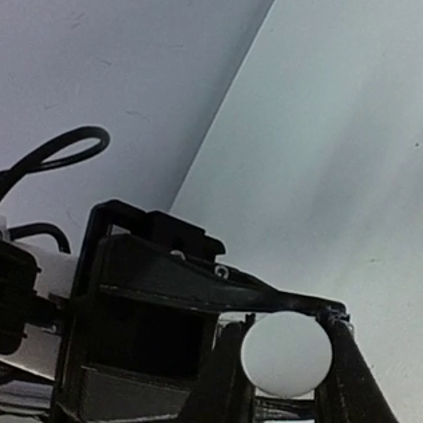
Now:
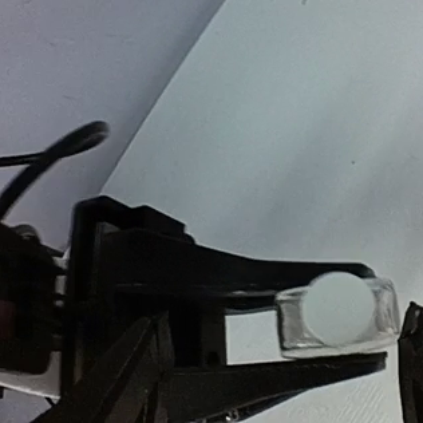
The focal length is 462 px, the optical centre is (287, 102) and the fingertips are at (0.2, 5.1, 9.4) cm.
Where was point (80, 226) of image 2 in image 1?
[93, 229]
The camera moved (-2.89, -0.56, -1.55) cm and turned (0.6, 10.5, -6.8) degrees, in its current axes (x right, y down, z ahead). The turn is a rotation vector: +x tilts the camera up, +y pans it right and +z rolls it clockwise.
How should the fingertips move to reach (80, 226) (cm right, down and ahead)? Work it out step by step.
Match in image 1: (93, 229)
Lens distortion: significant, but it mostly cancels in the depth
With the camera's turn undone = (93, 229) rotated by (-0.6, -10.5, 6.8) degrees = (-33, 216)
Parallax in x = -33 - 80 = -113 px
Pixels from centre = -33 - 287 = -320 px
Depth = (focal length * move right - pixels from centre * move ahead) / parallax = (462 * (-2.89) - (-320) * (-1.55)) / (-113) = (-1335.18 - 496) / (-113) = -1831.18 / (-113) = 16.2 cm
Right of the camera: about -8.0 cm
Down from the camera: about 4.8 cm
From the fingertips = (right, down, depth) - fingertips = (-8.0, 4.8, 16.2) - (0.2, 5.1, 9.4) = (-8.2, -0.3, 6.8) cm
Between the fingers? no
